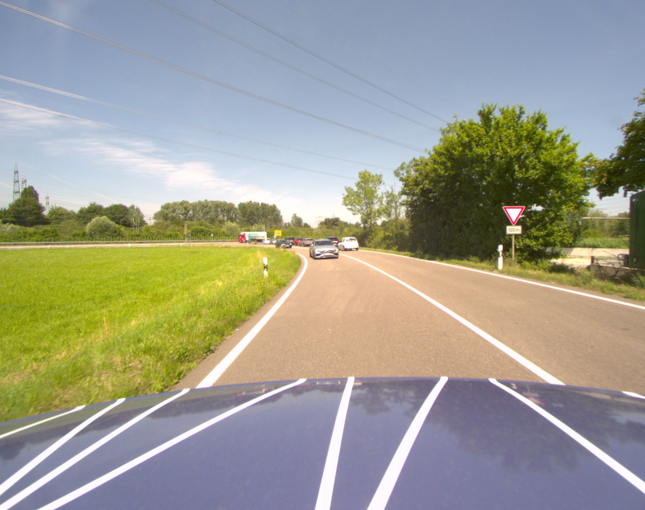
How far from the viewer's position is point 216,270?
2316cm

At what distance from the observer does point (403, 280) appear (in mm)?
9944

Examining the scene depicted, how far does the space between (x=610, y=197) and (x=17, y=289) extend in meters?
26.7

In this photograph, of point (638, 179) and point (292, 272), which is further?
point (292, 272)

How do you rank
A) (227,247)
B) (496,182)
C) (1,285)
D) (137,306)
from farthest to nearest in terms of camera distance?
(227,247)
(1,285)
(137,306)
(496,182)

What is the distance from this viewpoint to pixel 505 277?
30.3ft

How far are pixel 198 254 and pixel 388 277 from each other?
1416 inches

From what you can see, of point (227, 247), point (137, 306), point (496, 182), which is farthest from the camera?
point (227, 247)

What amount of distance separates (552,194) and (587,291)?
22.1ft

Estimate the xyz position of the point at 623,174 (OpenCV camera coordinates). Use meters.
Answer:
(8.84, -2.34, 6.99)

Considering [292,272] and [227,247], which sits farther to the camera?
[227,247]

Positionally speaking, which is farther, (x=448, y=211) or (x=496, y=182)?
(x=448, y=211)

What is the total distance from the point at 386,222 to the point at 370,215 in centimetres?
362

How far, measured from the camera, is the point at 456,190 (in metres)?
15.0

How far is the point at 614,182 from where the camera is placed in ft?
23.7

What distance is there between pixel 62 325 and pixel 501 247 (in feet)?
55.8

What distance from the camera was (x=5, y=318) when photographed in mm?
11030

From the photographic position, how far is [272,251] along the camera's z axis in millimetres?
36736

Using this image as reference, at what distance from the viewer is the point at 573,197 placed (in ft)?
37.0

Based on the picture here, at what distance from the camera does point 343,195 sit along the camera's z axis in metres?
38.6

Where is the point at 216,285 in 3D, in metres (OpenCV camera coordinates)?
(-5.69, 1.66, 16.06)

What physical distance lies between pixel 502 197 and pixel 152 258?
121ft

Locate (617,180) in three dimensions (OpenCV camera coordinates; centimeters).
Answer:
(890, -222, 722)
